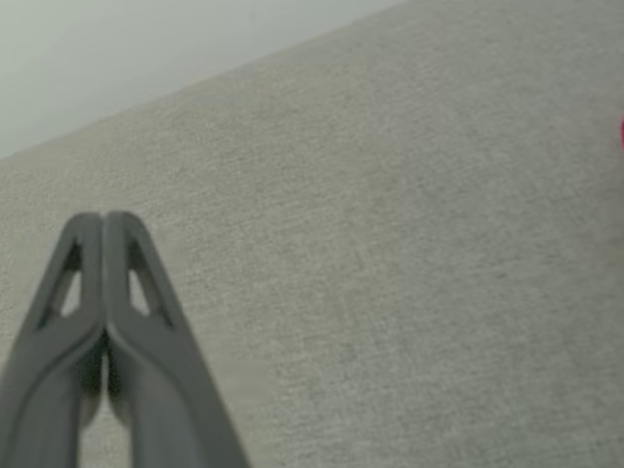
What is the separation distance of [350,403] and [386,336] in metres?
0.03

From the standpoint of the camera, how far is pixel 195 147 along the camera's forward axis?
15.70 inches

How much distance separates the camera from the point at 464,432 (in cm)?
23.4

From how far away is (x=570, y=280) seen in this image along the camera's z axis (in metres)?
0.27

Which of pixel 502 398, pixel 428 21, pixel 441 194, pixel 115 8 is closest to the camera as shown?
pixel 502 398

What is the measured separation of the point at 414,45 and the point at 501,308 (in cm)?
20.8

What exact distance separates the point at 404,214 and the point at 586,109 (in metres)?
0.09

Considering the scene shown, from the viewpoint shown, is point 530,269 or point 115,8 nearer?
point 530,269

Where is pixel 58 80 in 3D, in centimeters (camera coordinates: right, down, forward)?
(-24.9, -15.7, 61.9)

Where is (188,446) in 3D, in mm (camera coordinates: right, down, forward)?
(-12, 21, 65)

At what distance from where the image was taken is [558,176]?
304 mm

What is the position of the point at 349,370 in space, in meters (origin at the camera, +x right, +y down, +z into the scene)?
(0.012, 0.049, 0.256)

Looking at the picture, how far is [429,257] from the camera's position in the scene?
28.6 cm

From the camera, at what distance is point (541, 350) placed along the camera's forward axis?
249 millimetres

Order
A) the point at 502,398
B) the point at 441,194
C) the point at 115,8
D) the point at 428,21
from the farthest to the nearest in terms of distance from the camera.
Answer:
the point at 115,8 > the point at 428,21 > the point at 441,194 > the point at 502,398

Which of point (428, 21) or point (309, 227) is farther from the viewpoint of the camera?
point (428, 21)

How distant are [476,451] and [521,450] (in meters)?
0.01

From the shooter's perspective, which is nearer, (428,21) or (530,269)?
(530,269)

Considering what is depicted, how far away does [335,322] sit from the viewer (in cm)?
27.2

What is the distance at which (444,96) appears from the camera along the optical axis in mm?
366

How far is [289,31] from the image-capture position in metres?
0.64

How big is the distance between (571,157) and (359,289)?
10.5cm

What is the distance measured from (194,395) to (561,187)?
0.838ft
